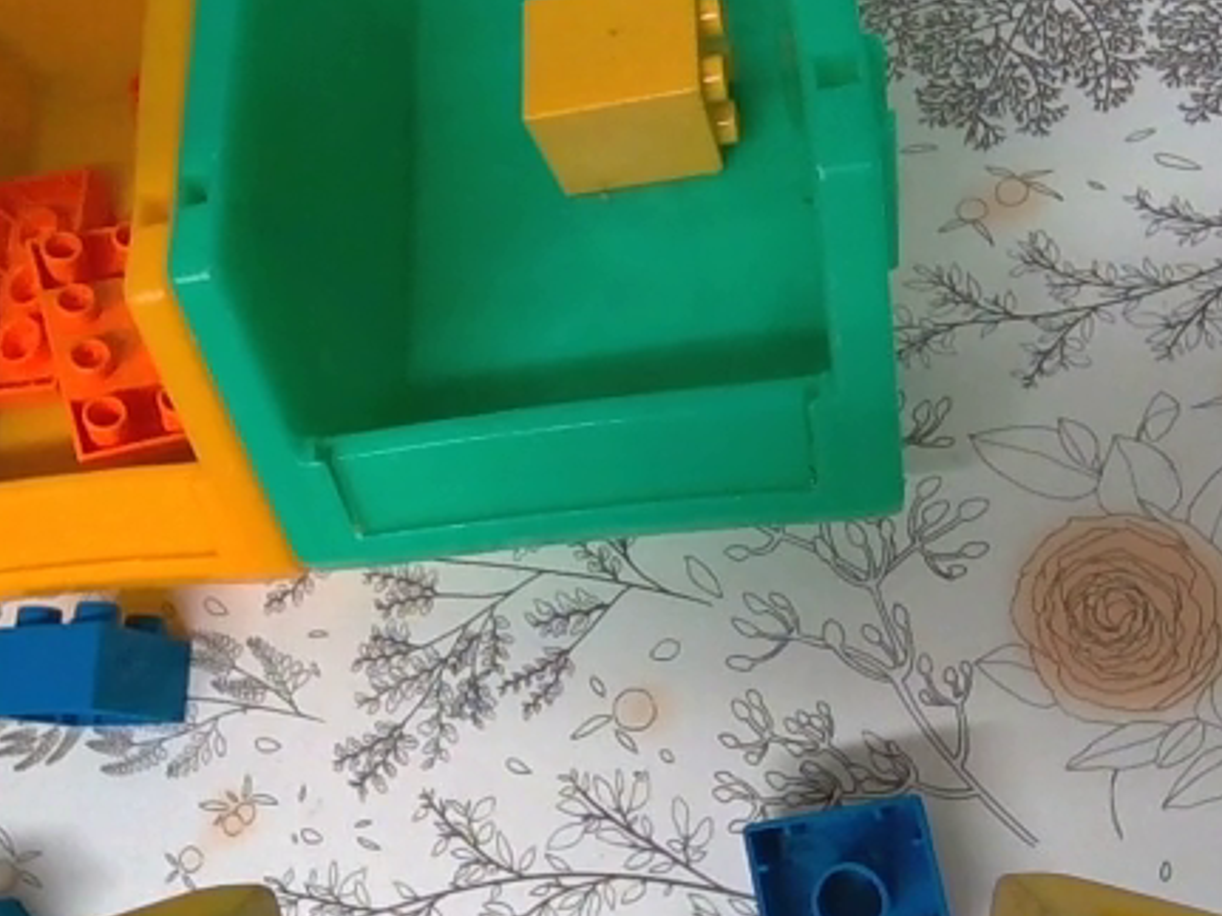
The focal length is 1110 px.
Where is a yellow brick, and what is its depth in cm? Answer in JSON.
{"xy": [625, 58], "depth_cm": 23.2}
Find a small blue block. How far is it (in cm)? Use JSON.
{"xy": [851, 900], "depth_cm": 19.3}
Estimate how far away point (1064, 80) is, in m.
0.24
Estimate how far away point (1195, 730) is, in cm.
20.1
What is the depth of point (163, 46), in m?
0.21
